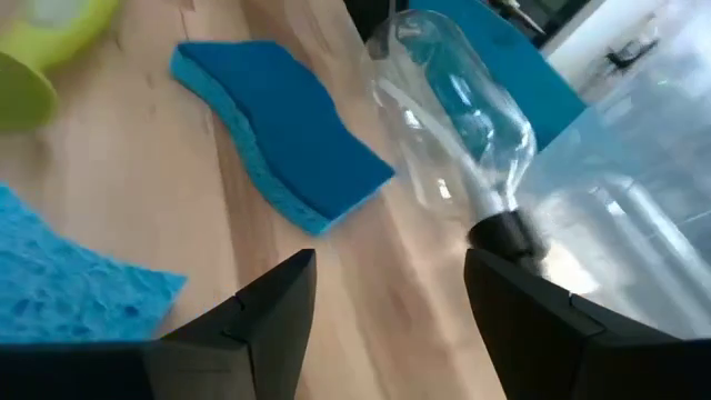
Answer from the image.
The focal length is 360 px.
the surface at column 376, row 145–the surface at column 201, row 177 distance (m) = 0.114
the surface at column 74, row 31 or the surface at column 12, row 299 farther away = surface at column 74, row 31
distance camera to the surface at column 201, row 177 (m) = 0.136
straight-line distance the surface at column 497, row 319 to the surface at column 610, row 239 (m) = 0.121
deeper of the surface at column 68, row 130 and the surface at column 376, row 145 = surface at column 376, row 145
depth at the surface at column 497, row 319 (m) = 0.086
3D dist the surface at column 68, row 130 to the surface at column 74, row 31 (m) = 0.044
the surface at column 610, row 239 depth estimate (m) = 0.170
